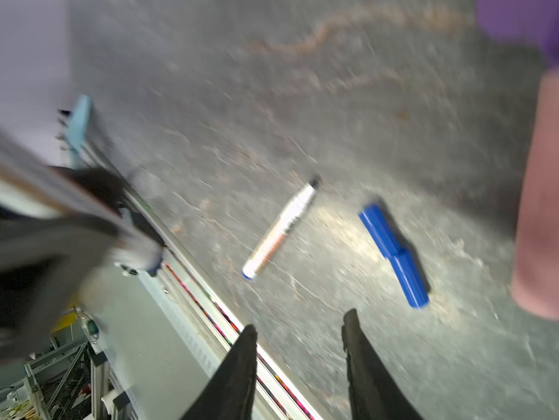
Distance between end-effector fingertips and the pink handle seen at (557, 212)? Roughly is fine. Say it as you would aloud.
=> Twelve centimetres.
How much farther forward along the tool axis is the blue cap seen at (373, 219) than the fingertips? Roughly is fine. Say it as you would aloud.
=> Seven centimetres.
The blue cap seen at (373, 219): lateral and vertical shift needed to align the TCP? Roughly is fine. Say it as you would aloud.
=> Five centimetres right and one centimetre up.
